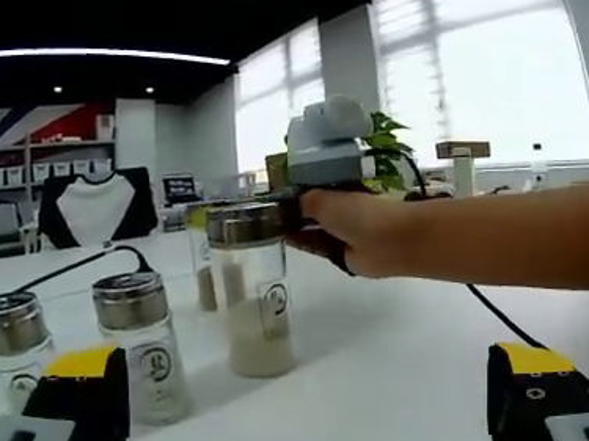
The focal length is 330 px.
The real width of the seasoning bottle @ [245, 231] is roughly 0.048m.
